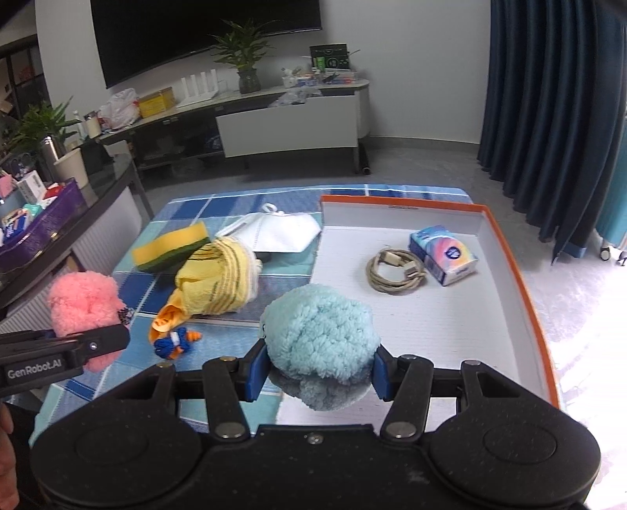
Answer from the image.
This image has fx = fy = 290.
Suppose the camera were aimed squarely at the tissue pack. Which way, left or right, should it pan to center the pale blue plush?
Left
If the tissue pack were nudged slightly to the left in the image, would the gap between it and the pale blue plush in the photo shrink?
Yes
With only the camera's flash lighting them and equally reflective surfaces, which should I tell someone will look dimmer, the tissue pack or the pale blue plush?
The tissue pack
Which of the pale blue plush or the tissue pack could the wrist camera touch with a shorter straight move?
The pale blue plush
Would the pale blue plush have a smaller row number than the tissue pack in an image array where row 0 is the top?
No
